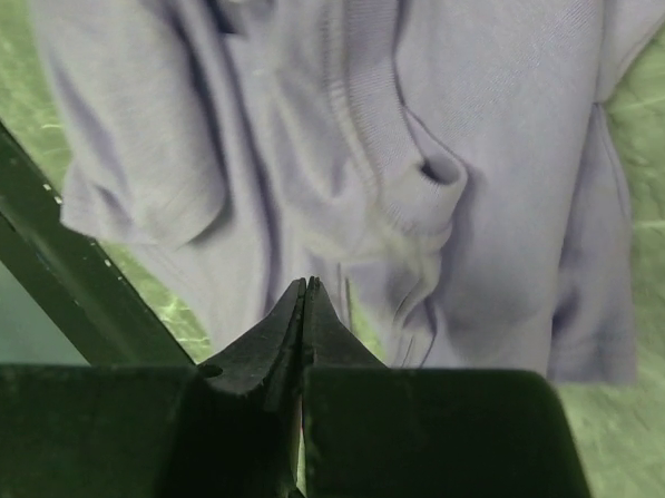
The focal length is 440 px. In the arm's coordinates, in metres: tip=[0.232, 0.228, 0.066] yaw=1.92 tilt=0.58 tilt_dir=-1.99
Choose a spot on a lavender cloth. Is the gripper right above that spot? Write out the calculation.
Lavender cloth: pixel (384, 133)
Where the gripper would land: (349, 244)
Offset right in the picture ≈ 0.009 m
Offset up in the picture ≈ 0.043 m
Picture right, in the arm's axes = (cos(yaw), sin(yaw)) = (cos(1.92), sin(1.92)) = (-0.342, 0.940)
Picture up, in the arm's axes = (-sin(yaw), cos(yaw)) = (-0.940, -0.342)
Move = offset right · picture right + offset up · picture up = 0.009 · (-0.342, 0.940) + 0.043 · (-0.940, -0.342) = (-0.043, -0.006) m
New position = tip + move = (0.232, 0.228) + (-0.043, -0.006) = (0.189, 0.222) m
Distance to move = √((-0.043)² + (-0.006)²) = 0.043 m
Lined up (within 0.02 m)? 0.043 ≥ 0.02, so no
